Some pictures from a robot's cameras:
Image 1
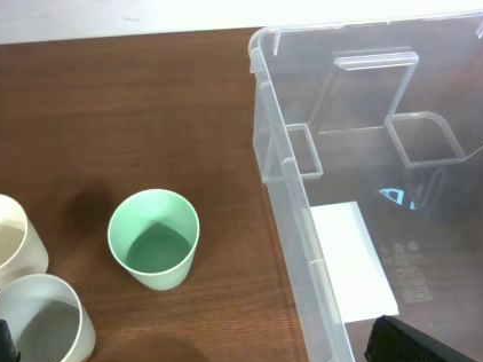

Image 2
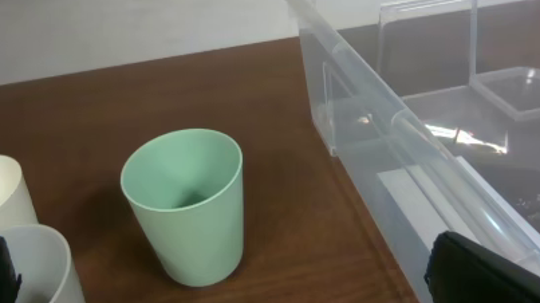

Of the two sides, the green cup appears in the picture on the left.
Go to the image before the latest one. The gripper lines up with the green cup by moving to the left.
